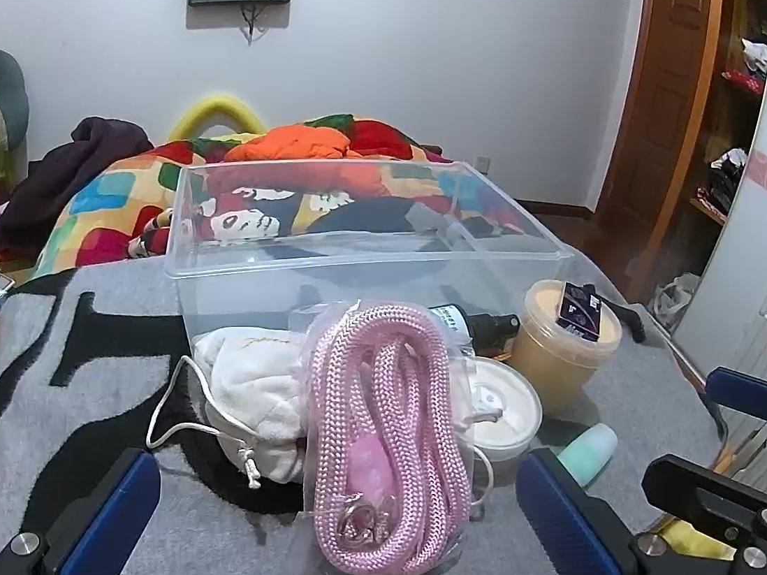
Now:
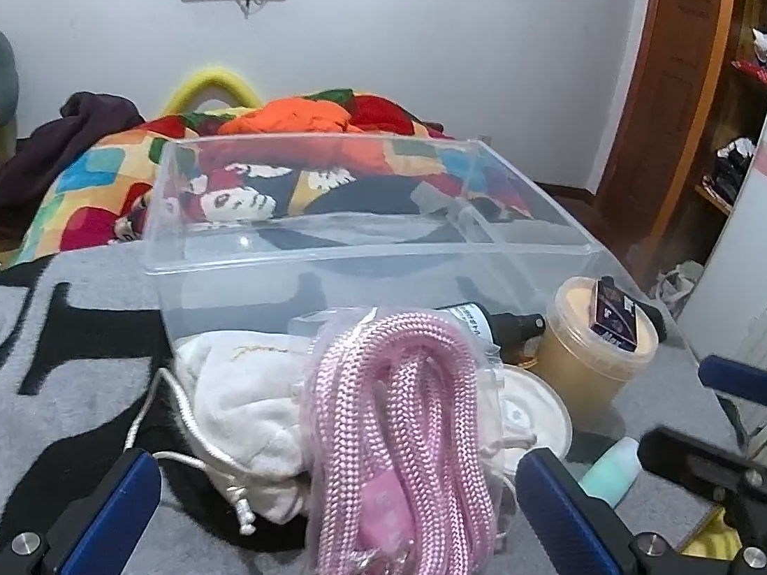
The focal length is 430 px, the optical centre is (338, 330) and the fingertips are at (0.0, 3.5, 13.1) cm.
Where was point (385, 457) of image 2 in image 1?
[369, 422]
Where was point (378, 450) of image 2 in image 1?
[363, 416]
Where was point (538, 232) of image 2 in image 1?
[517, 243]
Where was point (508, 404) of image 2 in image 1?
[481, 389]
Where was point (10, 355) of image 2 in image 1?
[40, 354]
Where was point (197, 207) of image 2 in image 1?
[207, 228]
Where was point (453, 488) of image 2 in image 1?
[430, 456]
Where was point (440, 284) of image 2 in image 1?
[425, 291]
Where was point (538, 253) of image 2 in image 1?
[513, 260]
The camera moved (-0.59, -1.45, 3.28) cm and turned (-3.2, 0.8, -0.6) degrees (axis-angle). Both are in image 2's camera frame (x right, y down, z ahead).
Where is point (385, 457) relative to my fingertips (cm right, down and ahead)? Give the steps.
Same point in image 1: (369, 422)
Lens distortion: small
Without the rotation = (369, 422) rotated by (3.2, -0.8, 0.6) degrees = (362, 397)
Parallax in y = 397 - 457 = -60 px
Pixels from centre = 397 - 330 = 67 px
Depth = (focal length * move down - pixels from centre * move ahead) / parallax = (430 * (-1.45) - 67 * 3.28) / (-60) = (-623.5 - 219.76) / (-60) = -843.26 / (-60) = 14.1 cm
Right of the camera = (x - centre x) * depth / focal length = (385 - 338) * 14.1 / 430 = 1.5 cm
Down from the camera = (y - centre y) * depth / focal length = (457 - 330) * 14.1 / 430 = 4.2 cm
From the fingertips = (right, down, depth) - fingertips = (1.5, 4.2, 14.1) - (0.0, 3.5, 13.1) = (1.5, 0.7, 1.0) cm
Between the fingers? maybe
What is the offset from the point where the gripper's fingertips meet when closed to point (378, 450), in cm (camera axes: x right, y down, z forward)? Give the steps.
Same point in image 1: (363, 416)
Lens distortion: small
Without the rotation = (363, 416) rotated by (3.2, -0.8, 0.6) degrees = (356, 391)
Parallax in y = 391 - 450 = -59 px
Pixels from centre = 391 - 330 = 61 px
Depth = (focal length * move down - pixels from centre * move ahead) / parallax = (430 * (-1.45) - 61 * 3.28) / (-59) = (-623.5 - 200.08) / (-59) = -823.58 / (-59) = 14.0 cm
Right of the camera = (x - centre x) * depth / focal length = (378 - 338) * 14.0 / 430 = 1.3 cm
Down from the camera = (y - centre y) * depth / focal length = (450 - 330) * 14.0 / 430 = 3.9 cm
From the fingertips = (right, down, depth) - fingertips = (1.3, 3.9, 14.0) - (0.0, 3.5, 13.1) = (1.3, 0.4, 0.9) cm
Between the fingers? maybe
